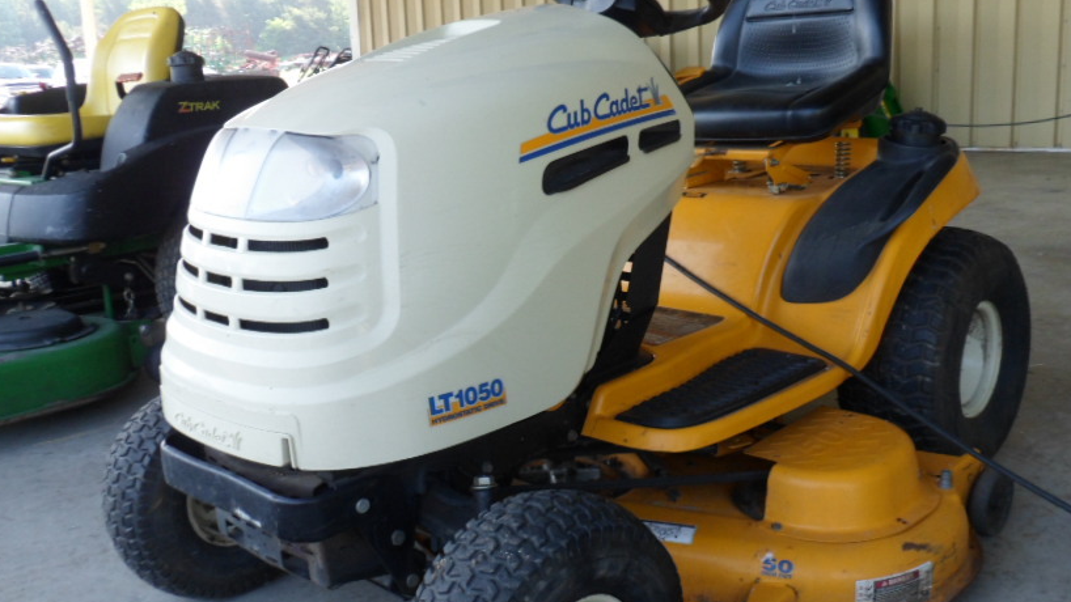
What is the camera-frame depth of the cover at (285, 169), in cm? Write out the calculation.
Edges: (199, 171), (376, 184)
True size across the view ≈ 23.0 cm
Size in the image = sqrt((376 - 199)^2 + (184 - 171)^2) = 177 px
Focal length ≈ 1050 px
Distance from the camera = focal length * true size / size in the image = 1050 * 23.0 / 177 = 136.4 cm
